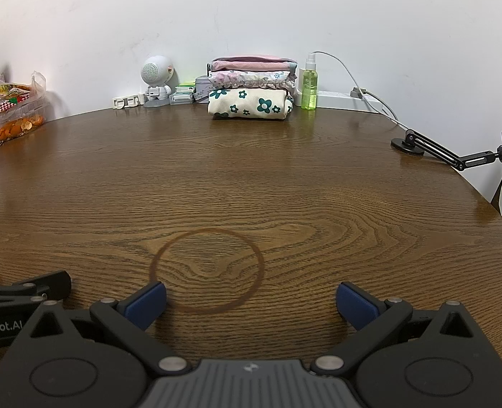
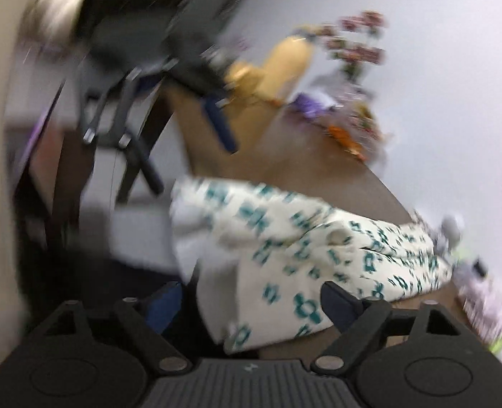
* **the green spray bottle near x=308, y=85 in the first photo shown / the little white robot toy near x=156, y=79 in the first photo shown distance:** 0.367 metres
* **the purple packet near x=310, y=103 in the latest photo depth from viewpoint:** 1.003 metres
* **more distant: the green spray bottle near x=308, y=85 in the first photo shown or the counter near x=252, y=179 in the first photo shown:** the green spray bottle
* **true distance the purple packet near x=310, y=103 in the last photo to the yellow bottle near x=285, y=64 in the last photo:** 0.233 metres
